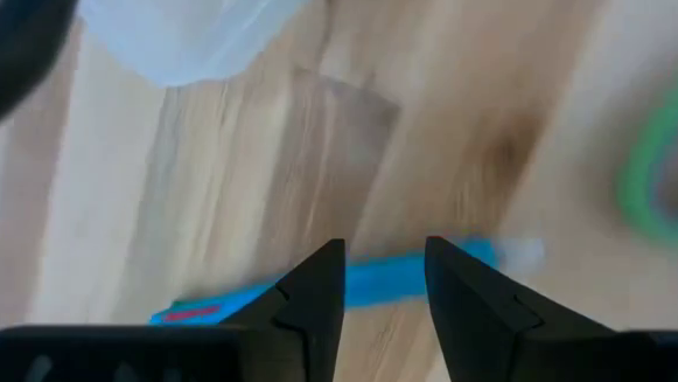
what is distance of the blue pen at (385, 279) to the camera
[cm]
Roughly 14 cm
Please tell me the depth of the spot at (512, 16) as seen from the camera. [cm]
Roughly 11 cm
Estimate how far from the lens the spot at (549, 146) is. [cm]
Roughly 12 cm
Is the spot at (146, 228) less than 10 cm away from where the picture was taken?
No
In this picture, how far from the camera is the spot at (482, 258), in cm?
Roughly 13 cm
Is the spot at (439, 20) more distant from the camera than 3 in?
Yes
